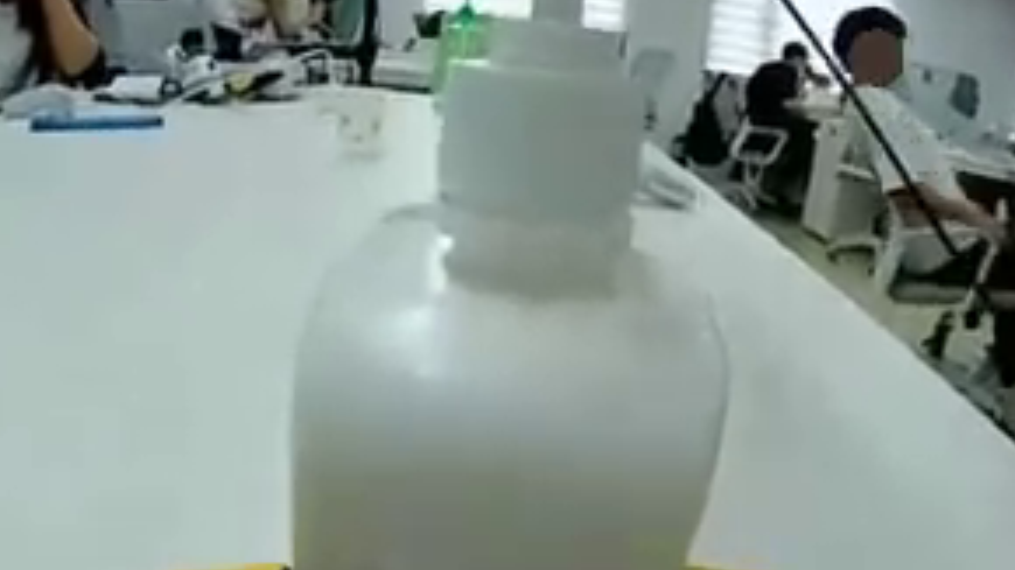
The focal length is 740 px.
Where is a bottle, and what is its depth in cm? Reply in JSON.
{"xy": [512, 379], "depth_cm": 8.5}
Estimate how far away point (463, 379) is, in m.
0.086
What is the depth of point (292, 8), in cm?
403.0
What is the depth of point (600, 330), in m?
0.090
